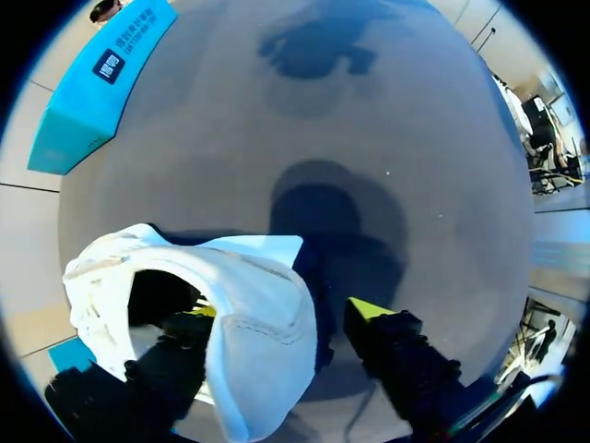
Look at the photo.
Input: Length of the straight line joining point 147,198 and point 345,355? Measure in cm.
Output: about 24.8 centimeters
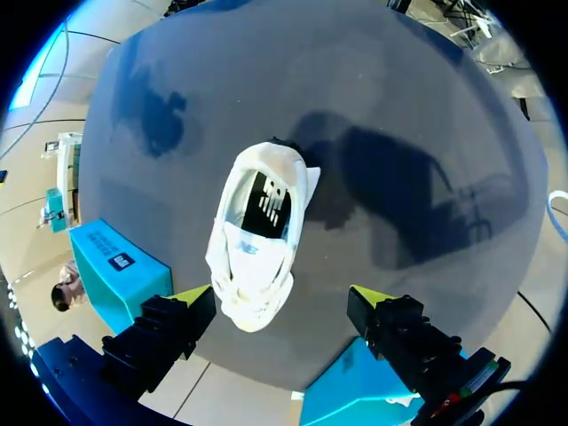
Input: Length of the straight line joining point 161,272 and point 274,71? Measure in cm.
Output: about 42.4 centimeters
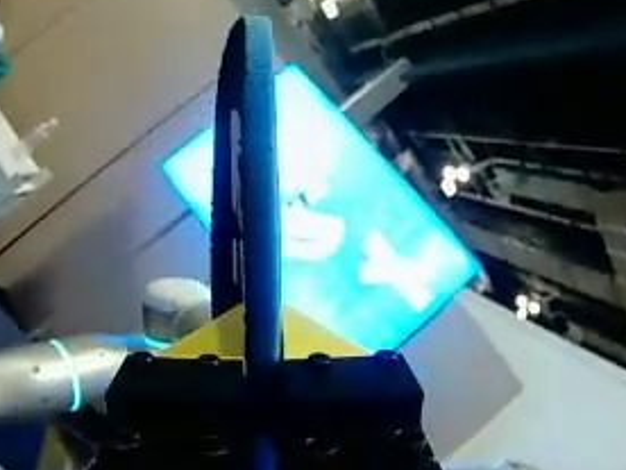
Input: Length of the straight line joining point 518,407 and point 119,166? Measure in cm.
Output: about 238.8 centimeters
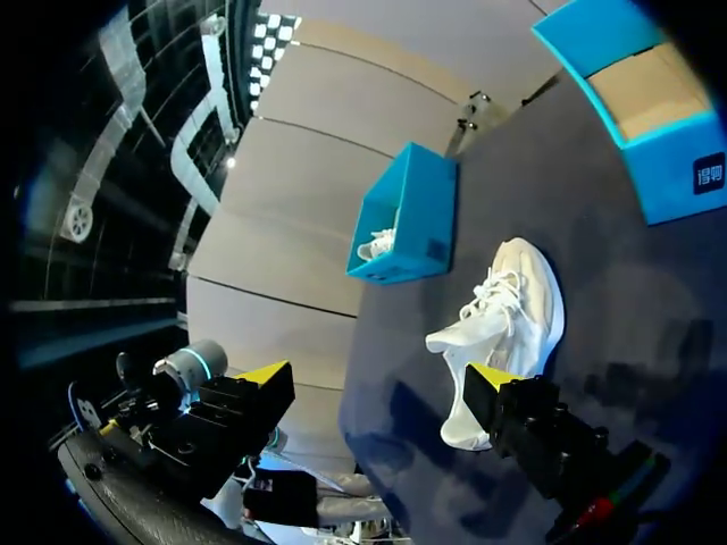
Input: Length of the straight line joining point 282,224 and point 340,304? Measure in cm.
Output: about 79.1 centimeters
